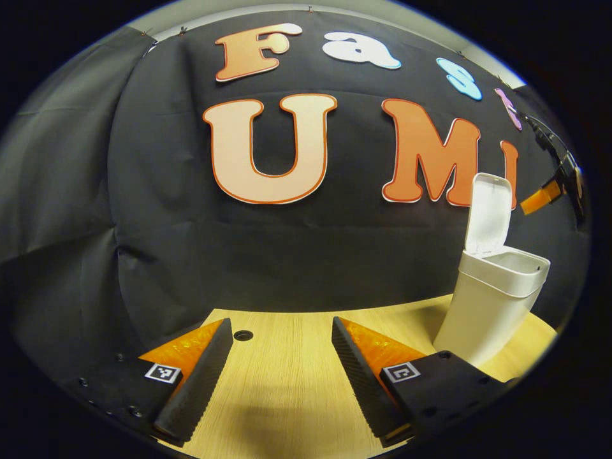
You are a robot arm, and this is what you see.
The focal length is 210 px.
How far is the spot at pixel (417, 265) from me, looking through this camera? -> Looks like 54.8 centimeters.
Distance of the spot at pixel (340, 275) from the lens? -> It's 53.9 centimeters away.
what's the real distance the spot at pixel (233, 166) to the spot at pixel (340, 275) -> Approximately 41.8 centimeters.
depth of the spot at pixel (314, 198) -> Looks like 46.8 centimeters.
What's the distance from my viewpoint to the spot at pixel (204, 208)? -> The depth is 46.6 centimeters.
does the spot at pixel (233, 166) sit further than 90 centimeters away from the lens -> nope
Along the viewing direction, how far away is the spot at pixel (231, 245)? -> Approximately 49.7 centimeters.
